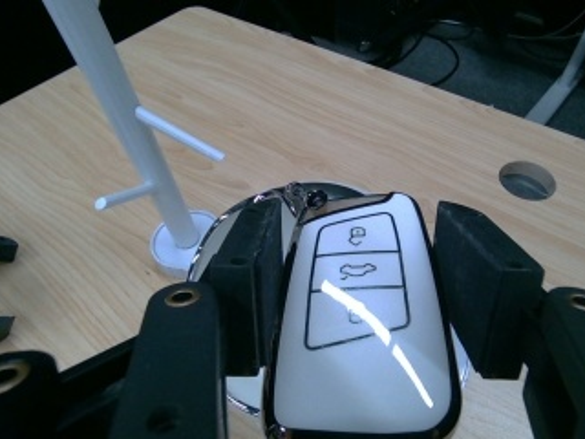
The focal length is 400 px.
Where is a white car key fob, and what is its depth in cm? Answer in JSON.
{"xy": [362, 375], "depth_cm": 7.0}
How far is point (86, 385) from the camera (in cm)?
6.4
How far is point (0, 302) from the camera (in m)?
0.31
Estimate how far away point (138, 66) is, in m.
0.51
